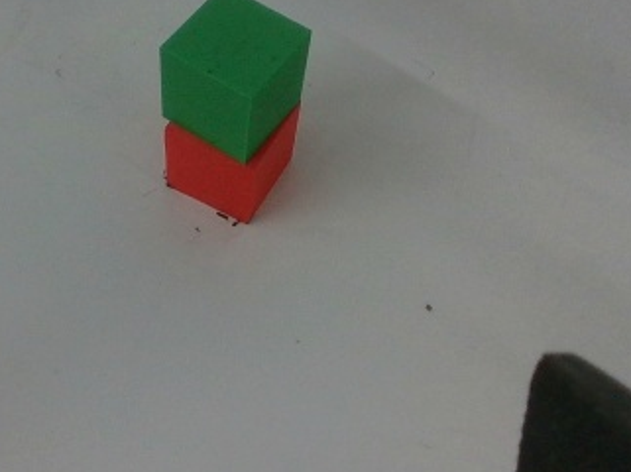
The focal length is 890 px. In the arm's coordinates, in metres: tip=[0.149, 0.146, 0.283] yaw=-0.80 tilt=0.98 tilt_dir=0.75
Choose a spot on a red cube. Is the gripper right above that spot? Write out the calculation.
Red cube: pixel (232, 170)
Going straight down, the gripper lands: below the picture
Gap right in the picture ≈ 0.015 m
Gap up in the picture ≈ 0.217 m
Picture right, in the arm's axes = (cos(yaw), sin(yaw)) = (cos(-0.80), sin(-0.80)) = (0.697, -0.717)
Picture up, in the arm's axes = (-sin(yaw), cos(yaw)) = (0.717, 0.697)
Move = gap right * picture right + gap up * picture up = 0.015 * (0.697, -0.717) + 0.217 * (0.717, 0.697) = (0.166, 0.140) m
New position = tip + move = (0.149, 0.146) + (0.166, 0.140) = (0.315, 0.286) m
Length of the move = sqrt(0.166^2 + 0.140^2) = 0.217 m
Lined up (within 0.02 m)? 0.217 >= 0.02, so no
